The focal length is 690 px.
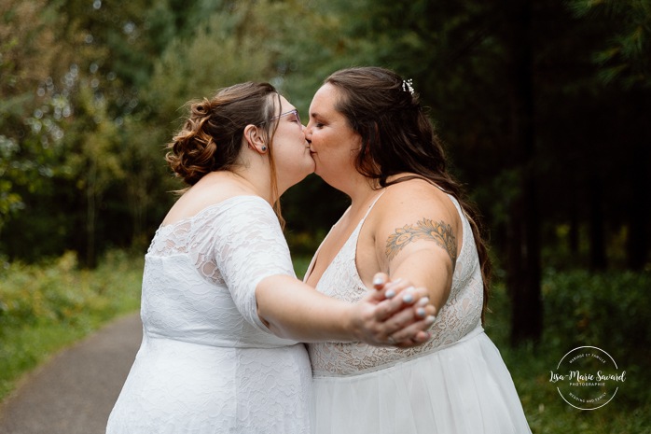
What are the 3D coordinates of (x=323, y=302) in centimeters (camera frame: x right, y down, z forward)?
(-1, 23, 182)

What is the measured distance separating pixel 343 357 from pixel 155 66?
74.9ft

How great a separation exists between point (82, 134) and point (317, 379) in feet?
63.4

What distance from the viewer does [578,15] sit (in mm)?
4473

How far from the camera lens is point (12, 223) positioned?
61.6 ft

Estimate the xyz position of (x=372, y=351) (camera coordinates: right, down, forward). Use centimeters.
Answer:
(18, 51, 260)

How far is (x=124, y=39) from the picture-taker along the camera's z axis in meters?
25.8

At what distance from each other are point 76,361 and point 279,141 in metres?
7.42

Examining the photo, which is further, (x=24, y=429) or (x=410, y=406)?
(x=24, y=429)

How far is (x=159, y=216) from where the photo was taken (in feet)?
80.1

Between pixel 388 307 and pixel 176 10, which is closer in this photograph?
pixel 388 307

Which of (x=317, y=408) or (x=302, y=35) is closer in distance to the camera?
(x=317, y=408)

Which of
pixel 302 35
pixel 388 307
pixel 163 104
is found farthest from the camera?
pixel 163 104

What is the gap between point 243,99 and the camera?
2.74 metres

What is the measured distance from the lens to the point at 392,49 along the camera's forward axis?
785 centimetres

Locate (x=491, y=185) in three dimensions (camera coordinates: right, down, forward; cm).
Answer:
(190, -36, 786)

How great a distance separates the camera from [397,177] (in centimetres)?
270

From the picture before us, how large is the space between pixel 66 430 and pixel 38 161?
8.41 ft

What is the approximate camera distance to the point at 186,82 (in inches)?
911

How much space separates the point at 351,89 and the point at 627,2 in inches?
88.5

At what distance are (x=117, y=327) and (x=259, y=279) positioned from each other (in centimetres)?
1087

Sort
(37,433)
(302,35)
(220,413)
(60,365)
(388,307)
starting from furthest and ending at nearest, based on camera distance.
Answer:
1. (302,35)
2. (60,365)
3. (37,433)
4. (220,413)
5. (388,307)

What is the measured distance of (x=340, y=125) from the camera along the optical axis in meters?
2.83
